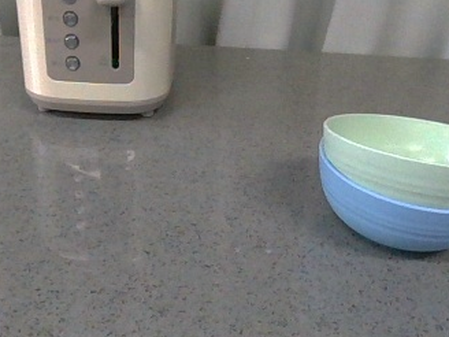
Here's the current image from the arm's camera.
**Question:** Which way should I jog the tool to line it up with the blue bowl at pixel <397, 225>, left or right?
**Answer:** The lateral correction needed for the blue bowl at pixel <397, 225> is to the right.

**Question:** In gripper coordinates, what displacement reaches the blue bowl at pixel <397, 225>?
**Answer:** In the end effector's own frame, reaching the blue bowl at pixel <397, 225> takes a move of 14.0 cm to the right, 12.1 cm down and 21.9 cm forward.

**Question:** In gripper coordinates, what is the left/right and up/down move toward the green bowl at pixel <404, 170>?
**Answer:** Aligning the claw with the green bowl at pixel <404, 170> in the gripper frame takes 13.7 cm to the right and 8.3 cm down.

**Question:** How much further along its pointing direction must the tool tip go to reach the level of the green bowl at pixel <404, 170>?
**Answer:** Only counting the approach direction, the green bowl at pixel <404, 170> is forward of the fingertip plane by 22.2 cm.

